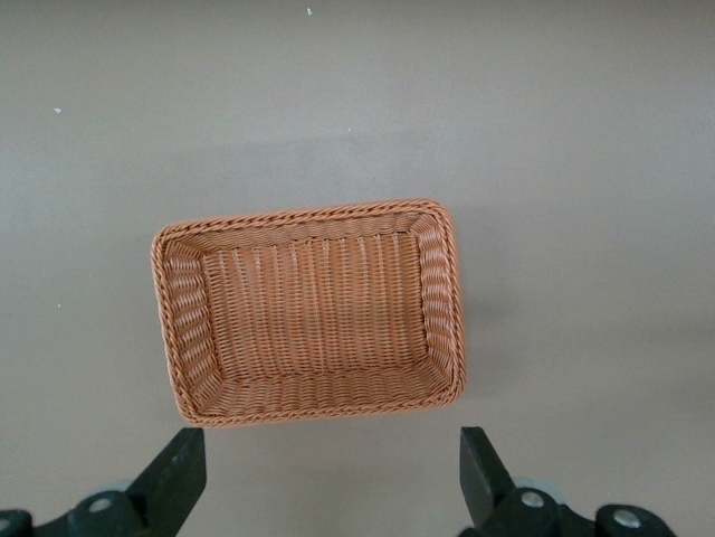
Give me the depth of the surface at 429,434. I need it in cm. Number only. 57.8
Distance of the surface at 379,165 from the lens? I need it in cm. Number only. 53.8
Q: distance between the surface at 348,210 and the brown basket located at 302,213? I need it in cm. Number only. 5.1
